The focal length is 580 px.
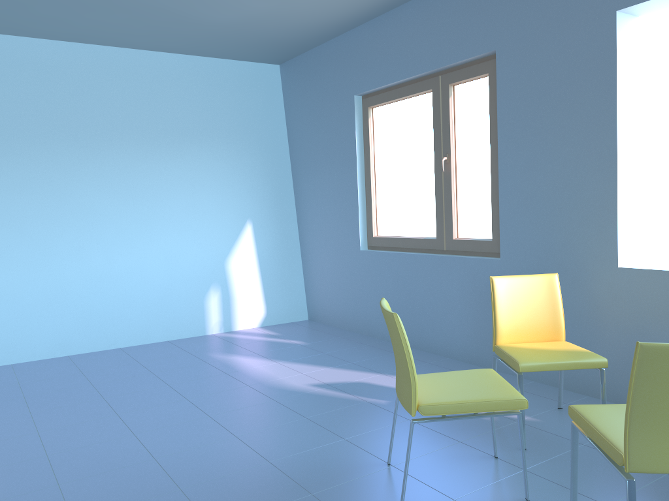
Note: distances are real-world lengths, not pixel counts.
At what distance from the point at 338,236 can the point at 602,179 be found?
2503 mm

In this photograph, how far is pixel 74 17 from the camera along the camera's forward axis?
4122 millimetres

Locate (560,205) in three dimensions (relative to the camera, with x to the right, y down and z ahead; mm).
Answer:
(1240, -250, 3184)

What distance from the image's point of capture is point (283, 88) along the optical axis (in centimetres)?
567

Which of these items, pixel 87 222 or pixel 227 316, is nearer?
pixel 87 222

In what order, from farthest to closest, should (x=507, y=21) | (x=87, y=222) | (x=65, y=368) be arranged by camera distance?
(x=87, y=222) > (x=65, y=368) > (x=507, y=21)

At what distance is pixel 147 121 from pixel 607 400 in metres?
4.06

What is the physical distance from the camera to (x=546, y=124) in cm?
322

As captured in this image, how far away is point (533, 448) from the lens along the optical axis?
8.21ft

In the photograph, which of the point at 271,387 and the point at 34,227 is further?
the point at 34,227

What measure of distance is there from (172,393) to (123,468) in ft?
3.35

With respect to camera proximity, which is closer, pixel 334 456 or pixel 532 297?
pixel 334 456

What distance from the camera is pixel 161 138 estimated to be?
501cm

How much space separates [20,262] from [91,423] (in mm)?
1899

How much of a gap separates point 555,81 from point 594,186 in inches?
24.5

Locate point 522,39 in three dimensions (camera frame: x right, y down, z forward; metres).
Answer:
(1.07, -1.21, 3.31)

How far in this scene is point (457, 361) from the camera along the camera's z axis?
392cm

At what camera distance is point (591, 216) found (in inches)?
119

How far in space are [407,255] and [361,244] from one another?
23.8 inches

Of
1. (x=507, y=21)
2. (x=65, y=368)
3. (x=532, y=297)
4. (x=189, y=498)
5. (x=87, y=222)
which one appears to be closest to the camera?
(x=189, y=498)

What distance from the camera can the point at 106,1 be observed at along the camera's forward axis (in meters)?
3.84

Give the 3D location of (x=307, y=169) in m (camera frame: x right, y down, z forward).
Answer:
(-0.25, -0.76, 5.41)

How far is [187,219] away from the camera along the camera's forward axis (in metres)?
5.06
